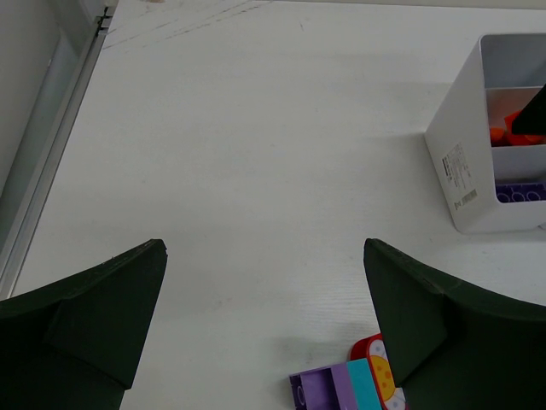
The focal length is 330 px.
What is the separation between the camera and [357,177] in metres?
0.39

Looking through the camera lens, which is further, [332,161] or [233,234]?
[332,161]

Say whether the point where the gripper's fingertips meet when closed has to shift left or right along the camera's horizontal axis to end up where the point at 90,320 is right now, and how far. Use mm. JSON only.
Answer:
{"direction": "left", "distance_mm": 45}

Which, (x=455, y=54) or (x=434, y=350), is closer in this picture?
(x=434, y=350)

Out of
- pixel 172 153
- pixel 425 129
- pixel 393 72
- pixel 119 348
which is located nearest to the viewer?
pixel 119 348

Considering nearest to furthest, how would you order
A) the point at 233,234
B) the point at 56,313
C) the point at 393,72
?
the point at 56,313
the point at 233,234
the point at 393,72

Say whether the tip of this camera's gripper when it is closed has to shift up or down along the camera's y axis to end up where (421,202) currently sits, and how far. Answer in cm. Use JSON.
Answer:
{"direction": "up", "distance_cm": 2.5}

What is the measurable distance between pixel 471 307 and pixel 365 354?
0.733ft

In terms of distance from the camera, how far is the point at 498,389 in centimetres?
6.4

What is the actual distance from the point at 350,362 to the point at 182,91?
0.38 m

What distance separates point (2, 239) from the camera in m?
0.38

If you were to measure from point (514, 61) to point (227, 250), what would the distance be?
0.35 meters

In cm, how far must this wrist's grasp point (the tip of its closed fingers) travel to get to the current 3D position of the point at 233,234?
20.4

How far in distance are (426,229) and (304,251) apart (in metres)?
0.14

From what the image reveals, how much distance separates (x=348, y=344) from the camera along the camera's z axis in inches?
11.94

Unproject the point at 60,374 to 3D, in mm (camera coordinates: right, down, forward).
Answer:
(-51, 39, 79)

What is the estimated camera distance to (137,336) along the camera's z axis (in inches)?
4.82

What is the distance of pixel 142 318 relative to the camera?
0.412 feet

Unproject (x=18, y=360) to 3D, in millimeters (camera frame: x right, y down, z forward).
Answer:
(-52, 30, 67)

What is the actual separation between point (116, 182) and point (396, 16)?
491 millimetres

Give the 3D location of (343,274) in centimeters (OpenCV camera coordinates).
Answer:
(6.8, 6.5, 33.4)

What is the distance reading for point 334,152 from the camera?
0.40 metres

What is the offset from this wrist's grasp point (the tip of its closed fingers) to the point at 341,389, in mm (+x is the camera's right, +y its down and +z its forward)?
(54, 114, 93)

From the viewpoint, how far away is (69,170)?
1.245 feet

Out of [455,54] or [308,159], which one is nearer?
[308,159]

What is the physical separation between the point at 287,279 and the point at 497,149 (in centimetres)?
22.9

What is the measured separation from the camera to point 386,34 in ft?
1.67
